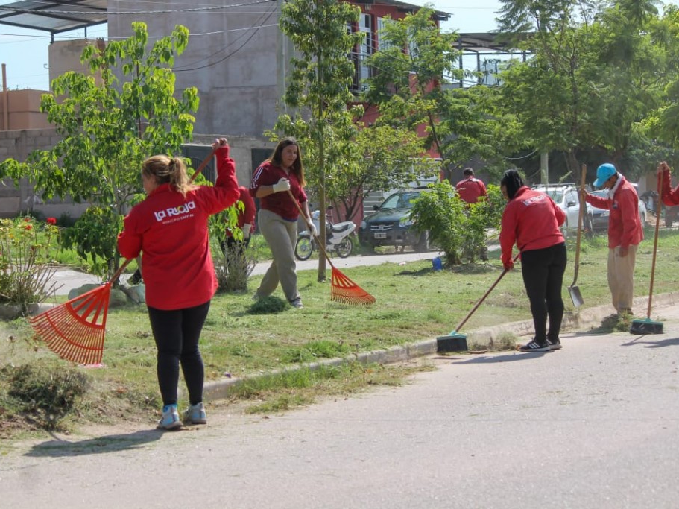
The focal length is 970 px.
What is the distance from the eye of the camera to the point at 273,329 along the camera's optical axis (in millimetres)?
9669

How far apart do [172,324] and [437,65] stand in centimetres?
2811

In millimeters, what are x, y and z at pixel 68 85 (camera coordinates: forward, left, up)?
(10929, 3039, 1895)

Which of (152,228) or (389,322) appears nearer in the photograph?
(152,228)

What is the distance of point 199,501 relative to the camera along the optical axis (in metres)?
4.95

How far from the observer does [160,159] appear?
6607 millimetres

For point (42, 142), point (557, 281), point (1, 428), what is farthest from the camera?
point (42, 142)

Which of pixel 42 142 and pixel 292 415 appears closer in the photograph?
pixel 292 415

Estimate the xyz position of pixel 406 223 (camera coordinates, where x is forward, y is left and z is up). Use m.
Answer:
(23.97, -1.65, 0.77)

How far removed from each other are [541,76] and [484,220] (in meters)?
10.7

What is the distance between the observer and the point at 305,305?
11605 mm

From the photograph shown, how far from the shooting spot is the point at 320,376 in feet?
27.5

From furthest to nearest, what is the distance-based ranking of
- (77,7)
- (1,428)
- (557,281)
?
(77,7) → (557,281) → (1,428)

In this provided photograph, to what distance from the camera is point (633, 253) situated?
11.3 metres

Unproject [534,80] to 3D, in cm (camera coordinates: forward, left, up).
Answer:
(2638, -528, 473)

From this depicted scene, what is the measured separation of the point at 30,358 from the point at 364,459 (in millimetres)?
3233

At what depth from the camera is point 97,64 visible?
1111 centimetres

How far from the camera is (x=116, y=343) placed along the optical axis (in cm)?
859

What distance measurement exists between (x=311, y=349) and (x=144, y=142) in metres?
3.61

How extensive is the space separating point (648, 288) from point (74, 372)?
10.0m

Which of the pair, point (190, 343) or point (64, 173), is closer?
point (190, 343)

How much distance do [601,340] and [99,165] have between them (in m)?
5.83

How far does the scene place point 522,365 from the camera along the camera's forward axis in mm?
8871
